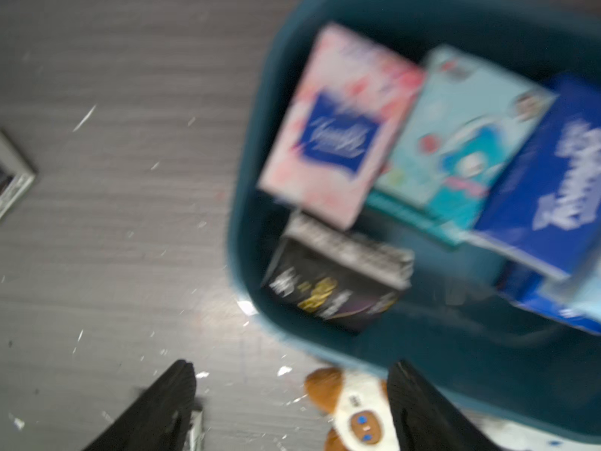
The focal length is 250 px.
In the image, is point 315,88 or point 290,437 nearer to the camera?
point 315,88

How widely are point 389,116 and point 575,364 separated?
0.187 meters

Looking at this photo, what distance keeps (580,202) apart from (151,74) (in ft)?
0.832

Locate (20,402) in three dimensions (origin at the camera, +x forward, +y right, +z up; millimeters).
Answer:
(248, -278, -164)

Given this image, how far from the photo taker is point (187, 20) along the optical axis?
170mm

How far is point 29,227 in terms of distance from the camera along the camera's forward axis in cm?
21.0

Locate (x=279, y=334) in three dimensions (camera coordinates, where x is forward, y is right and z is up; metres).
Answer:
(0.134, -0.011, -0.054)

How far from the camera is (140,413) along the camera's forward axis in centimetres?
6.6

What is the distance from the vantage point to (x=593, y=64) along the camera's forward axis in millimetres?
106

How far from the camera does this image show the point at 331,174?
12.1 cm

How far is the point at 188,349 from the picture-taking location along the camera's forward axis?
217mm

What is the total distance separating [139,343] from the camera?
0.221 meters

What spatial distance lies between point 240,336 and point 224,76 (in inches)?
7.31

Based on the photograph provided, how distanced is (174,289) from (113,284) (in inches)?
2.13

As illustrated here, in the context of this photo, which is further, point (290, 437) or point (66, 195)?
point (290, 437)

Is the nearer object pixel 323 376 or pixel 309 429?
pixel 323 376

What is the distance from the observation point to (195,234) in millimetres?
197
